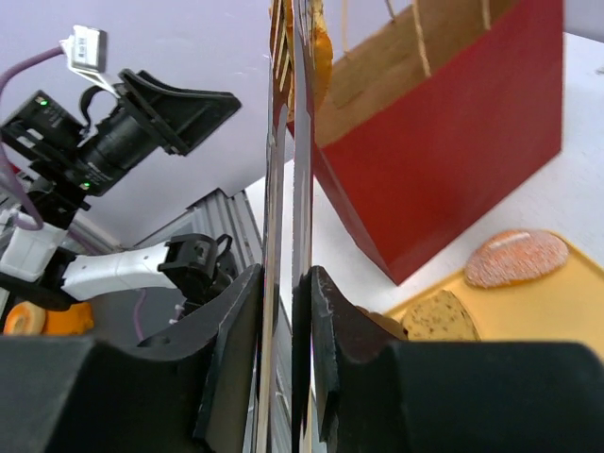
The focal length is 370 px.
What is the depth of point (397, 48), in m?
0.468
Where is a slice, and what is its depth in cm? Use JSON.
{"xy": [437, 318], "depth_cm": 45.1}
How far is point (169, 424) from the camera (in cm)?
5.7
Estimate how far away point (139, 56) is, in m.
0.660
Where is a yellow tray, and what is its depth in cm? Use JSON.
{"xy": [559, 306], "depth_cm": 42.0}
